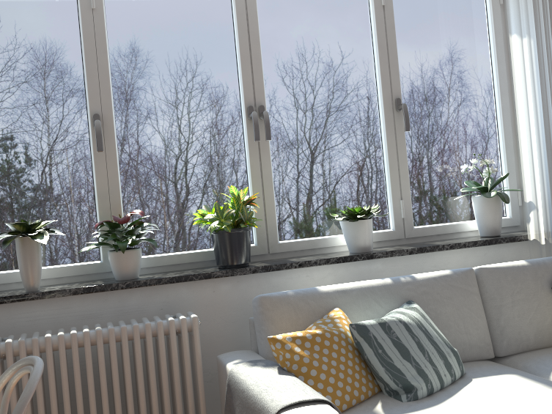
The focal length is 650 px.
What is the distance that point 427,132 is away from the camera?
359cm

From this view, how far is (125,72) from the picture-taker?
3099 mm

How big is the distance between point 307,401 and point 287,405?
8cm

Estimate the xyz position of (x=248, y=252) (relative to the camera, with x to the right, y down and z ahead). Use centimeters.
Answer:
(-13, 21, 303)

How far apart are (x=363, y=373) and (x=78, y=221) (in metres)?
1.48

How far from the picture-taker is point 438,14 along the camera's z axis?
11.9 ft

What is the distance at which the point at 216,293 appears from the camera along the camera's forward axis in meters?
2.96

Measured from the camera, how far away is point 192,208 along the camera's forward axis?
10.5 ft

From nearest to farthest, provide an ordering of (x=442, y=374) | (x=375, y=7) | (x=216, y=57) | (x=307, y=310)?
1. (x=442, y=374)
2. (x=307, y=310)
3. (x=216, y=57)
4. (x=375, y=7)

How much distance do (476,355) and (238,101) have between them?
1.63 m

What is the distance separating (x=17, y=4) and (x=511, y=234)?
273 centimetres

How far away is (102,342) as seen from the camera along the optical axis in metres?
2.58

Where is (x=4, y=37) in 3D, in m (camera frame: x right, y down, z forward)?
(-1.26, -0.78, 2.93)

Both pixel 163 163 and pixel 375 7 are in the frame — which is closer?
pixel 163 163

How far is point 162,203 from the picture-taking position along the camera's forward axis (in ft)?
10.3

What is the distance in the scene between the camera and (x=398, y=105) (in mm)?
3481

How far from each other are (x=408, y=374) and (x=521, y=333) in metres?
0.82

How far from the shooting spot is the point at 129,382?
261 cm

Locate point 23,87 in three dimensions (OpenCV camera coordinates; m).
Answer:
(-1.17, -0.56, 2.95)

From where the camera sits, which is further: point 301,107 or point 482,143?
point 482,143

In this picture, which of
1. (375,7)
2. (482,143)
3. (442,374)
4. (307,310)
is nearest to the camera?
(442,374)

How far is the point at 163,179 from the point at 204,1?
0.92m

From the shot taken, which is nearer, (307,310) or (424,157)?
(307,310)
